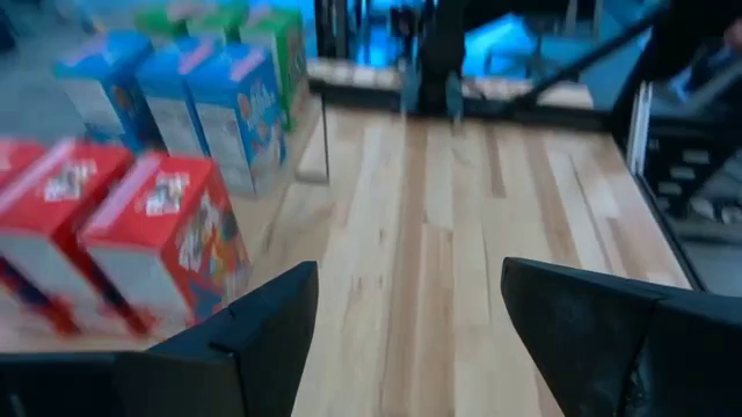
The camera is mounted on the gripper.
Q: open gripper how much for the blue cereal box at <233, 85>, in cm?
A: The true width of the blue cereal box at <233, 85> is 7.5cm.
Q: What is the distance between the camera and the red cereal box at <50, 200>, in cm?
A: Seen from the camera, the red cereal box at <50, 200> lies at a depth of 19.3cm.
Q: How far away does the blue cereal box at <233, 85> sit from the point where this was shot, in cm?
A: Measured from the camera, the blue cereal box at <233, 85> is 29.1cm away.
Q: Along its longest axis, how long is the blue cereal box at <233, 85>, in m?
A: The object referred to as the blue cereal box at <233, 85> is roughly 0.134m long.
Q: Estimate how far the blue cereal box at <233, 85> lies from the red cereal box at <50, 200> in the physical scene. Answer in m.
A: The straight-line distance between the red cereal box at <50, 200> and the blue cereal box at <233, 85> is 0.147m.
